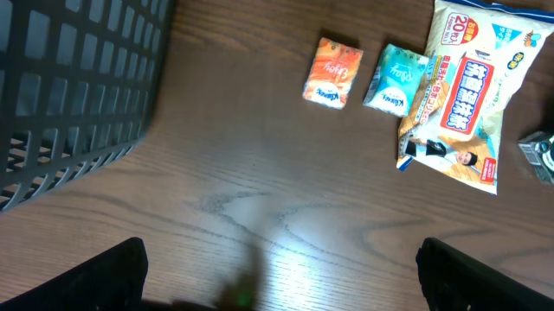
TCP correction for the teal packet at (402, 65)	Right: 14 centimetres, up: 2 centimetres
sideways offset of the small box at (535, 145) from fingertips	Right: 32 centimetres
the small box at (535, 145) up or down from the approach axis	Down
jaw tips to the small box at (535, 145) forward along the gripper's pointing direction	25 centimetres
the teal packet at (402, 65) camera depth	33 centimetres
